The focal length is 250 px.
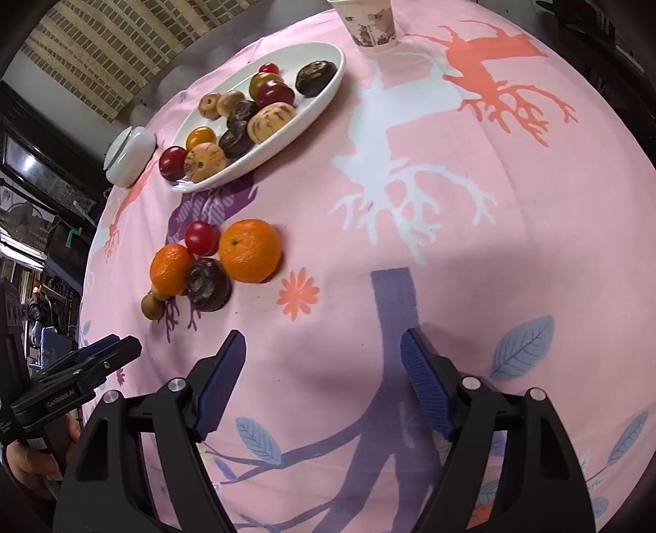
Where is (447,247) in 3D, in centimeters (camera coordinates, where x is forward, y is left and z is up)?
(13.3, -7.0, 1.2)

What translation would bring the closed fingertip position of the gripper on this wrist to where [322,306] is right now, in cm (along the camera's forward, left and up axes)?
(2.7, 0.3, 1.3)

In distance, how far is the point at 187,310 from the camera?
205 millimetres

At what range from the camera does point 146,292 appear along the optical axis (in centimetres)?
24.9

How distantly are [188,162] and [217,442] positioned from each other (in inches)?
9.77

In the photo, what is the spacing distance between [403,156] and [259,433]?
0.221m

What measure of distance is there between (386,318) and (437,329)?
3.0 centimetres

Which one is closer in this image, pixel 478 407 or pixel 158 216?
pixel 478 407

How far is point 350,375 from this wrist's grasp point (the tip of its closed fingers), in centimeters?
3.0

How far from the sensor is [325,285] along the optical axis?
159mm

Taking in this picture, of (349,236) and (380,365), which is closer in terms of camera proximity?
(380,365)

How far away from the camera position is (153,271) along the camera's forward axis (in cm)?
19.0

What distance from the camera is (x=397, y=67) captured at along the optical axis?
0.189m

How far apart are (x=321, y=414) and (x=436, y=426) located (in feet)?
0.279

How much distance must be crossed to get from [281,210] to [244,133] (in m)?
0.099

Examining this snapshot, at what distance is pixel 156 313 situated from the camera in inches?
8.38

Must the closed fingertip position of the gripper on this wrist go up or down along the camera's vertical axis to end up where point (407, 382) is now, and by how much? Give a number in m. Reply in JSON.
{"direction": "down", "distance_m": 0.026}

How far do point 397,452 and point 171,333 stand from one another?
0.721 ft

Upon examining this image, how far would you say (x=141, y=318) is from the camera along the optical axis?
241 millimetres

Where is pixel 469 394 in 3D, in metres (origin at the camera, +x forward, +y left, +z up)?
(0.065, -0.047, -0.041)

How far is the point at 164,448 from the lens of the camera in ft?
0.141

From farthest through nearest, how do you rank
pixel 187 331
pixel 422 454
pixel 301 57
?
pixel 301 57, pixel 187 331, pixel 422 454

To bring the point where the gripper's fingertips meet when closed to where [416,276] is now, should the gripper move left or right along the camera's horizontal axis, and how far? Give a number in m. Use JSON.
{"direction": "right", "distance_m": 0.051}

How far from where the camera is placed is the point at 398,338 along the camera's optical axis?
0.132 meters

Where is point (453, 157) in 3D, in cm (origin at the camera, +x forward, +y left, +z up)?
(14.2, -8.6, 7.5)

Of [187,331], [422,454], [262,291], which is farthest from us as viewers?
[187,331]

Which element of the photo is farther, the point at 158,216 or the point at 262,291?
the point at 158,216
